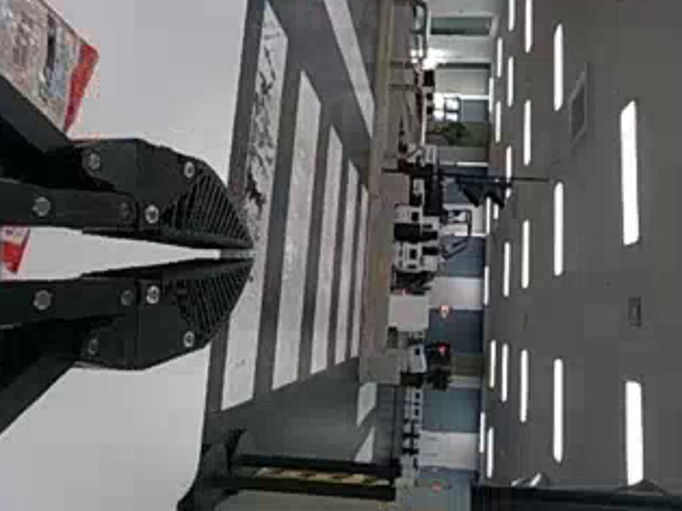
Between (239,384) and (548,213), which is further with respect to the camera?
(548,213)

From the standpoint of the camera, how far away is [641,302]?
3.57 meters

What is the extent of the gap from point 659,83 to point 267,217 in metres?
3.20

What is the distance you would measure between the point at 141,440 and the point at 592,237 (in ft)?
17.31

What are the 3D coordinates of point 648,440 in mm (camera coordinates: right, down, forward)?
(2327, 1410, 3319)

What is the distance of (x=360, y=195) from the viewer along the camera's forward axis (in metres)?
5.96

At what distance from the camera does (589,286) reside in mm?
4834

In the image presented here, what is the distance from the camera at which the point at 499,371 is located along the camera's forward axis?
1098.5 centimetres

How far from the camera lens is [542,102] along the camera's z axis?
759.3 centimetres

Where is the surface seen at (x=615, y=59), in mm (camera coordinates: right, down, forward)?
(2737, -1960, 4372)

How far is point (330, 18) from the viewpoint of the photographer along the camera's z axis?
4121 millimetres

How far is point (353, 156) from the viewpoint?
5425 millimetres

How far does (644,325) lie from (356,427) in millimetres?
4145

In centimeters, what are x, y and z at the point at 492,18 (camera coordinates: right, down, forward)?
(376.2, -590.0, 1123.1)

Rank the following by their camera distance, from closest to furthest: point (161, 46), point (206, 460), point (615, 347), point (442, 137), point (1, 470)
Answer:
point (1, 470) → point (161, 46) → point (206, 460) → point (615, 347) → point (442, 137)

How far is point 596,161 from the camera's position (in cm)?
481.5

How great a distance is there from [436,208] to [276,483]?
8.59 m

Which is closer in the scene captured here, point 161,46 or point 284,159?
point 161,46

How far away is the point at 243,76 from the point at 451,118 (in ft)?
34.41

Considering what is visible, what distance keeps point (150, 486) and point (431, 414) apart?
554.75 inches

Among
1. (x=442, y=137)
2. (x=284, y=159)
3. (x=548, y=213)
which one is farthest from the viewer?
(x=442, y=137)

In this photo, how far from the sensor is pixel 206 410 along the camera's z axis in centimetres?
228.0

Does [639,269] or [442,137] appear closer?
[639,269]
